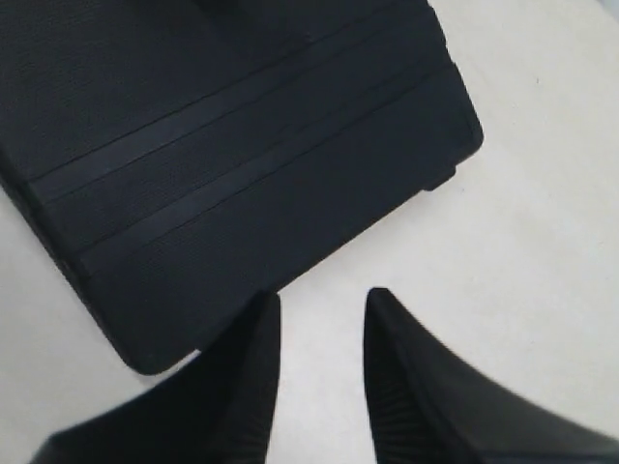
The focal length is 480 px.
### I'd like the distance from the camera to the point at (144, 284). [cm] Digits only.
24.7

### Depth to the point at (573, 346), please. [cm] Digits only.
38.5

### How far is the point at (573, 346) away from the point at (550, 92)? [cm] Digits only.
22.4

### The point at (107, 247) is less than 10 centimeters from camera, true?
no

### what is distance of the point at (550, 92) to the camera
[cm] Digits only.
43.8

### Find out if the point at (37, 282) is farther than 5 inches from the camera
yes

